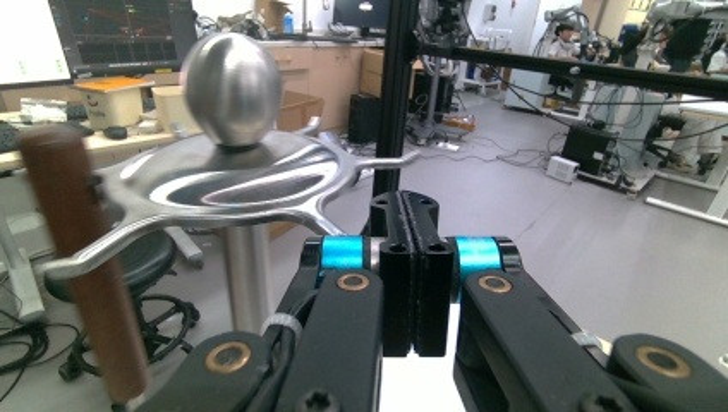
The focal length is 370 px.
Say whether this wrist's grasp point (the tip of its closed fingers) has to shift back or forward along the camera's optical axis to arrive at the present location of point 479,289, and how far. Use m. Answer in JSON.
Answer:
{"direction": "back", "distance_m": 0.043}

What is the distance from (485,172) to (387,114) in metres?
1.811

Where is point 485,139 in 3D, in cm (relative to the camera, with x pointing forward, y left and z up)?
(374.9, -123.3, 65.5)

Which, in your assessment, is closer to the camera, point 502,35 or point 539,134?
point 539,134

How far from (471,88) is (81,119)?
15.902ft

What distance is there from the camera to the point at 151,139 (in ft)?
4.321

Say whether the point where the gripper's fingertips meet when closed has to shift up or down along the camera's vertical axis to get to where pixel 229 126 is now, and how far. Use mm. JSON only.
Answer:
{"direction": "up", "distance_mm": 33}

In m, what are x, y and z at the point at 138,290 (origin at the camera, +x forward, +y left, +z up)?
(0.969, 0.590, -0.227)

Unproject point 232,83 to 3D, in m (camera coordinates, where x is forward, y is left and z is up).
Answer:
(0.118, 0.041, 0.039)

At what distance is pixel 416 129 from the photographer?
365.6cm

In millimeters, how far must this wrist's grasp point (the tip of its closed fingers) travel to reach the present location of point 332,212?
2156

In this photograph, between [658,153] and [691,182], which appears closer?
[691,182]

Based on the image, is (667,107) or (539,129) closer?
(667,107)

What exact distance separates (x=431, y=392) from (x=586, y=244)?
6.494 feet

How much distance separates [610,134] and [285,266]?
2.490 metres

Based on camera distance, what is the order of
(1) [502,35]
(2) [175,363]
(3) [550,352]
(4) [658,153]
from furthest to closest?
(1) [502,35], (4) [658,153], (2) [175,363], (3) [550,352]

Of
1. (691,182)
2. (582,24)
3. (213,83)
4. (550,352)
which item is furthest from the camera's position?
(582,24)

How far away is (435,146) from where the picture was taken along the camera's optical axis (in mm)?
3441

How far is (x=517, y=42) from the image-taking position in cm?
429.9

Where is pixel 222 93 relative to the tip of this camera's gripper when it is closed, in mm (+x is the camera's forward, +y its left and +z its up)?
(5, 55, 42)

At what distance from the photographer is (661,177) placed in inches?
123.64

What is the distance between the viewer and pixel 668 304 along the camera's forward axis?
167.4 cm

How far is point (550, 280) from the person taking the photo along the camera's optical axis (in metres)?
1.771

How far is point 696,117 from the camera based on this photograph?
3.160 metres

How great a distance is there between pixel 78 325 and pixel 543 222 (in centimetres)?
237.3

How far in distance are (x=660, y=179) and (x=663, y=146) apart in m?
0.479

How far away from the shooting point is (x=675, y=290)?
5.778 feet
